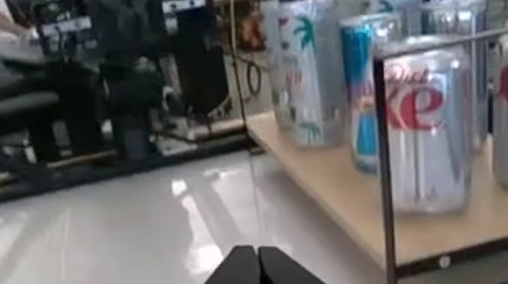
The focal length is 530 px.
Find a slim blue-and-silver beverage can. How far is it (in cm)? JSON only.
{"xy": [311, 59], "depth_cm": 56.6}
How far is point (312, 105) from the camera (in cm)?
58.2
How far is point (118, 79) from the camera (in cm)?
69.5
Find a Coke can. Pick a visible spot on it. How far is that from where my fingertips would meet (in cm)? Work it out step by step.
Where the fingertips would meet: pixel (255, 271), depth ≈ 10.9 cm
Coke can: pixel (427, 77), depth ≈ 35.3 cm
Ahead = object depth - fingertip depth = 35.3 - 10.9 = 24.4 cm
Right of the fingertips ≈ 13.8 cm
Down from the fingertips ≈ -8.7 cm
Total distance = √(ahead² + right² + down²) = √(24.4² + 13.8² + (-8.7)²) = 29.4 cm
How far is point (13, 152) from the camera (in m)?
0.752
